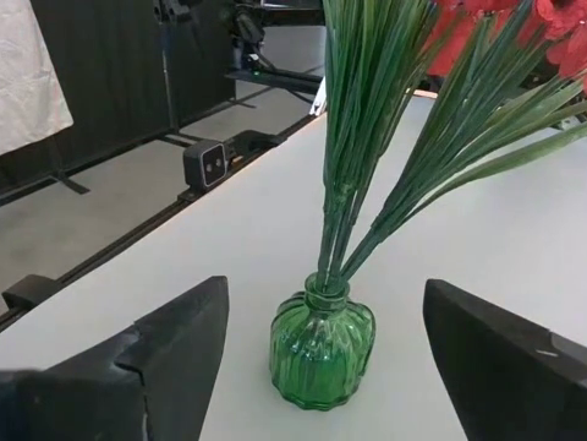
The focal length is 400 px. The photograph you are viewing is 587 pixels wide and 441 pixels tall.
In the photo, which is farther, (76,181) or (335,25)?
(76,181)

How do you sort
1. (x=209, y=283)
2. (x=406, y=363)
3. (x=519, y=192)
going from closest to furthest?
(x=209, y=283) < (x=406, y=363) < (x=519, y=192)

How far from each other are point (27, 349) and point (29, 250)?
1653mm

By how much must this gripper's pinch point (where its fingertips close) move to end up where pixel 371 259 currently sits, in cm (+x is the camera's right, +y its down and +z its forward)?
(6.4, 1.8, 26.9)

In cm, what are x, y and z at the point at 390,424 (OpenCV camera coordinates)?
(6.0, 12.6, 24.2)

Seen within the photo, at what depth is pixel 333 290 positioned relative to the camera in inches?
8.92

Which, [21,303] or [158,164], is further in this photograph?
[158,164]

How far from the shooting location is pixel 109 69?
2211 mm

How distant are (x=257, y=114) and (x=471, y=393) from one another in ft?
10.458

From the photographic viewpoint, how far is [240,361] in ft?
0.894

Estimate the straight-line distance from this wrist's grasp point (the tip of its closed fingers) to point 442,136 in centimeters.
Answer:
10.6

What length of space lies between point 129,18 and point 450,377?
2611mm

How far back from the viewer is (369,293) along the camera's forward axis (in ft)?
1.109

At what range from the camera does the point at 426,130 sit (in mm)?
182

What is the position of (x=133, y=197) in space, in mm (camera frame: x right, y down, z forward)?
(-820, -116, 2022)

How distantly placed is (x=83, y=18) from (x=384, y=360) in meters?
2.347

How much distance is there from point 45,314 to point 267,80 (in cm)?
70.3

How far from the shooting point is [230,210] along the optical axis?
432 mm

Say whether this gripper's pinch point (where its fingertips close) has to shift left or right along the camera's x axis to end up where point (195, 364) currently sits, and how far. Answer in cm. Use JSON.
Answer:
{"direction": "left", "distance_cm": 2.9}

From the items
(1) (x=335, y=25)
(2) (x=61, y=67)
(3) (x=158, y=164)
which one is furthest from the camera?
(3) (x=158, y=164)

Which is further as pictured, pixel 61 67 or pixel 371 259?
pixel 61 67

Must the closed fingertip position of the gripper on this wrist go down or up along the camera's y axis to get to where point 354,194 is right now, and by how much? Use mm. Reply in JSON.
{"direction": "up", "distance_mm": 32}

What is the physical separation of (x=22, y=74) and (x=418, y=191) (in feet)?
7.321

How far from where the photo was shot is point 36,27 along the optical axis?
182.7 centimetres

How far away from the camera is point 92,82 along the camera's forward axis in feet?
7.063

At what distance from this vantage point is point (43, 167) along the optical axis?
2.085 meters

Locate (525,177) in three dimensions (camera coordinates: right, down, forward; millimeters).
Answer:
(322, -60, 546)
